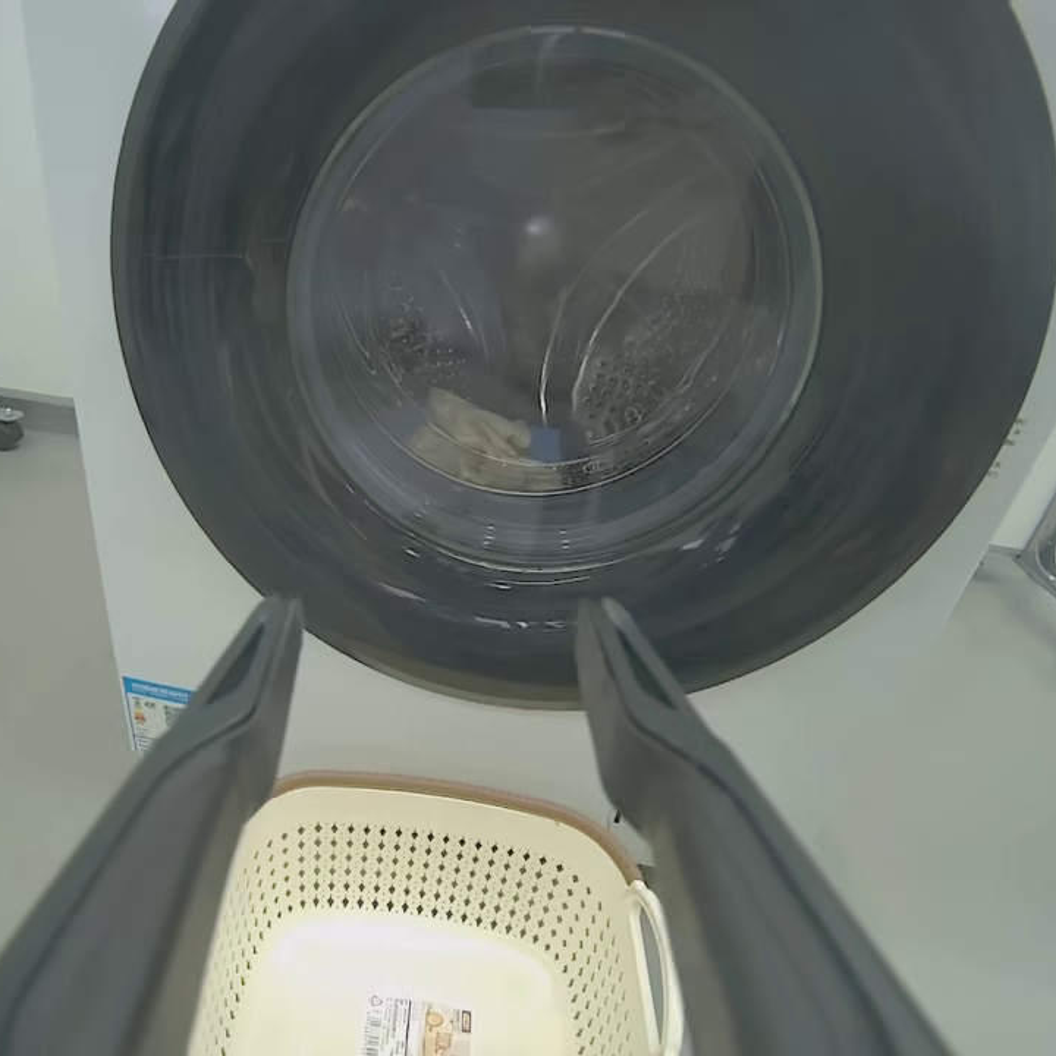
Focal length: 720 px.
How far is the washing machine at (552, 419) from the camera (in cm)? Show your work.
Real span ≈ 57.9 cm
Opposite edges: (78, 419), (1053, 419)
Span in the image = 1053 - 78 = 975 px
Depth = focal length * real span / span in the image = 720 * 57.9 / 975 = 42.8 cm
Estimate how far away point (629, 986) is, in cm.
44.6
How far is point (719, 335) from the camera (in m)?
0.410
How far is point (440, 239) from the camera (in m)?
0.419
